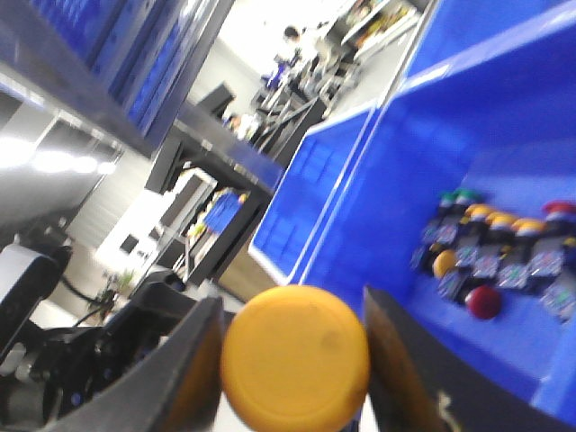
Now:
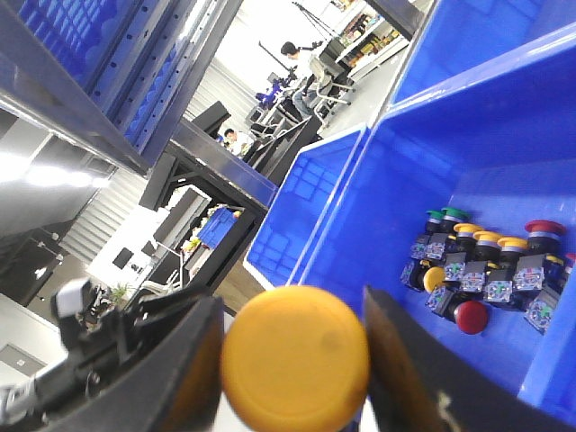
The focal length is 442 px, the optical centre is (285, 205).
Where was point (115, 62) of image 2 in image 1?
[115, 36]
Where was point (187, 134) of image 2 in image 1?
[191, 118]
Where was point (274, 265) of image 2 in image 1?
[279, 251]
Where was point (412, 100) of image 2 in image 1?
[427, 73]
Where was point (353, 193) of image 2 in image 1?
[362, 176]
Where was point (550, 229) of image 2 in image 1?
[568, 211]
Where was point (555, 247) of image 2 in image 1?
[573, 231]
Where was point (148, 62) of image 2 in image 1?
[151, 38]
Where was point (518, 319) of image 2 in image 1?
[534, 305]
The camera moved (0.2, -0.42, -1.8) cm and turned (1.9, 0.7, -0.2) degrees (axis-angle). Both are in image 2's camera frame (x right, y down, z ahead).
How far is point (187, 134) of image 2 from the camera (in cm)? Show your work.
Same point in image 1: (191, 118)
Lens distortion: small
With the camera's turn undone = (191, 118) rotated by (-1.9, -0.7, 0.2) degrees = (186, 133)
Parallax in x = 186 - 187 = -1 px, too small to triangulate
Estimated depth ≈ 106.9 cm
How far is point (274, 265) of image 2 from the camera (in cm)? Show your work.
Same point in image 1: (279, 251)
Lens distortion: small
With the camera's turn undone = (279, 251) rotated by (-1.9, -0.7, 0.2) degrees = (273, 266)
Parallax in x = 273 - 274 = -1 px, too small to triangulate
Estimated depth ≈ 107.9 cm
